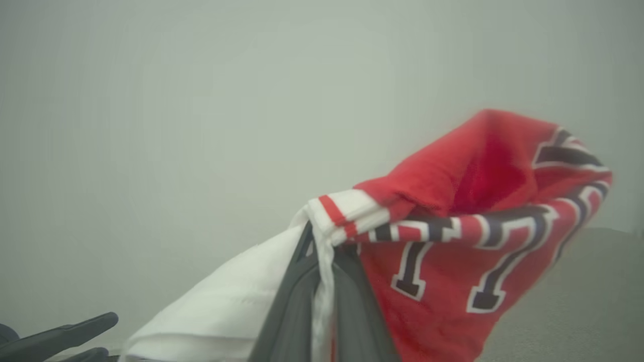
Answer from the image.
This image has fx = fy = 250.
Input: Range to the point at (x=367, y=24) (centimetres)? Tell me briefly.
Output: The depth is 64.0cm.
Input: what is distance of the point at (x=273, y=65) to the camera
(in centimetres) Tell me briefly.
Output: Estimated at 63.2cm.
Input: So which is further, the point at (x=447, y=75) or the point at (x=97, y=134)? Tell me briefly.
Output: Farther: the point at (x=447, y=75)
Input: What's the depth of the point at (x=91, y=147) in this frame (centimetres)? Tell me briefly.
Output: Somewhere near 60.6cm.
